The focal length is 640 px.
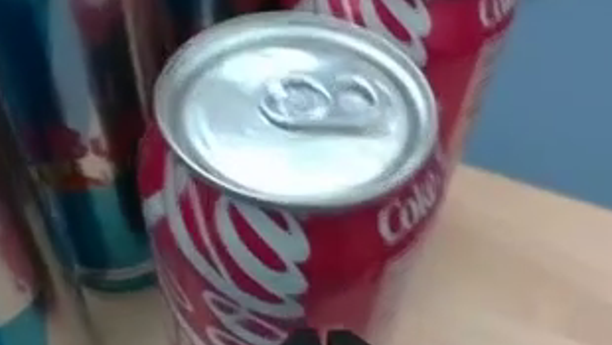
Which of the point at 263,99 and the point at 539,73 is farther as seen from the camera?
the point at 539,73

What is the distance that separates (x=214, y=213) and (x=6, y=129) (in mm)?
51

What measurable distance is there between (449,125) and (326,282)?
0.08 meters

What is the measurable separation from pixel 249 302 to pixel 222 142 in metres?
0.04

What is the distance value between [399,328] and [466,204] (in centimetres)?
7.7

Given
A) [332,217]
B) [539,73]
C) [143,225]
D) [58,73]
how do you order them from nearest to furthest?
[332,217] → [58,73] → [143,225] → [539,73]

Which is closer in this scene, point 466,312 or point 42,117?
point 42,117

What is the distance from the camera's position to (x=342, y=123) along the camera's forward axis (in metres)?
0.14

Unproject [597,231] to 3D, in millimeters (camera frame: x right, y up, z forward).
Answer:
(129, -27, 291)

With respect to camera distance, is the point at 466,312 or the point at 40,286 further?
the point at 466,312

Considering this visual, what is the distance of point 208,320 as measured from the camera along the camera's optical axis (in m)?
0.15

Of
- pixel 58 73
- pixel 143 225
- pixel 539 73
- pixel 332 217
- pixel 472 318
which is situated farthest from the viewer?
pixel 539 73

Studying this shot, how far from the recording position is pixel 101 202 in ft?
0.62

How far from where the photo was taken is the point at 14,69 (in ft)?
0.50

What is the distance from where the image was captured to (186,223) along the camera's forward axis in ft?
0.43

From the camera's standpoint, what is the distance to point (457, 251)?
27.6 centimetres

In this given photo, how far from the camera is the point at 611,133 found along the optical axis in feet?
1.32

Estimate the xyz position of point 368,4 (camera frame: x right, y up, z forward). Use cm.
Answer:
(1.5, 4.3, 17.2)

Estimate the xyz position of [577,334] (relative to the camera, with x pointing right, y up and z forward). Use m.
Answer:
(0.107, -0.064, 0.253)

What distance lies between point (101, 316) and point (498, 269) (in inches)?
6.43

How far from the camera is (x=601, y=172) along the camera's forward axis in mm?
376

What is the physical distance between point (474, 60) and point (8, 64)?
0.12m

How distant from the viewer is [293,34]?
0.507 feet
